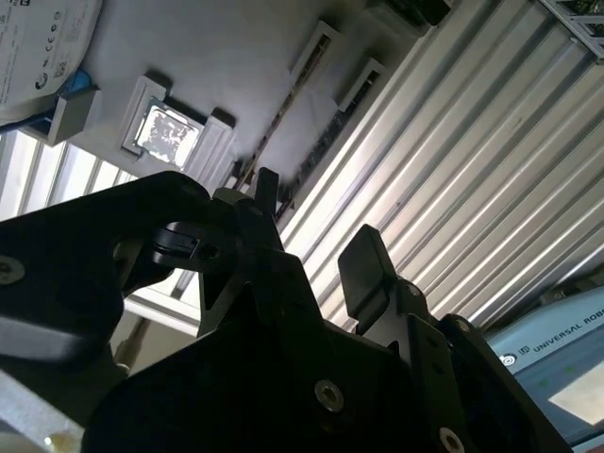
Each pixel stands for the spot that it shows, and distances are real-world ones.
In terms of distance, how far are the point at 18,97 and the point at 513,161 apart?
0.320 m

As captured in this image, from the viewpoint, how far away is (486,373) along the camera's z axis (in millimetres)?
96

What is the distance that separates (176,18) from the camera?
8.77 inches

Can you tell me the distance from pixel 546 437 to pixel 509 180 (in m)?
0.250

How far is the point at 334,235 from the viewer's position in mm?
312

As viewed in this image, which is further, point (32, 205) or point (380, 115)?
point (32, 205)

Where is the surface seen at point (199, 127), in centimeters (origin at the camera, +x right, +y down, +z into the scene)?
(-6.7, -6.5, 24.7)

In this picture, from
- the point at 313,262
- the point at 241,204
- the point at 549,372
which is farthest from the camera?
the point at 549,372

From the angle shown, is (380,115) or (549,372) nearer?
(380,115)

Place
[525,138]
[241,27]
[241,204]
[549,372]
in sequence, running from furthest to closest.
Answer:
[549,372], [525,138], [241,27], [241,204]

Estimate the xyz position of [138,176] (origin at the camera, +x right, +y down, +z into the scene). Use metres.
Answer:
(-0.120, -0.037, 0.274)

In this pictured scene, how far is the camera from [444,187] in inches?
11.49

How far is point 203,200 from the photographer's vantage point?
107 millimetres

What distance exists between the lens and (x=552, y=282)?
34.3cm

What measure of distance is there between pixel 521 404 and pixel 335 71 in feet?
0.689

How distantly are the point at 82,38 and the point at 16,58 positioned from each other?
0.176 ft

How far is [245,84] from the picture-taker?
0.796 ft

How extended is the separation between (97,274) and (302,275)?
0.150ft

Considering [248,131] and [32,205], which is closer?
[248,131]

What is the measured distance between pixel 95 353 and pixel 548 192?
1.091 ft

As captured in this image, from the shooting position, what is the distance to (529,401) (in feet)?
0.299

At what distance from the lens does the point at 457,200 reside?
0.977 ft

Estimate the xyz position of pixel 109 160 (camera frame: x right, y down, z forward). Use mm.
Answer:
(-138, -47, 267)
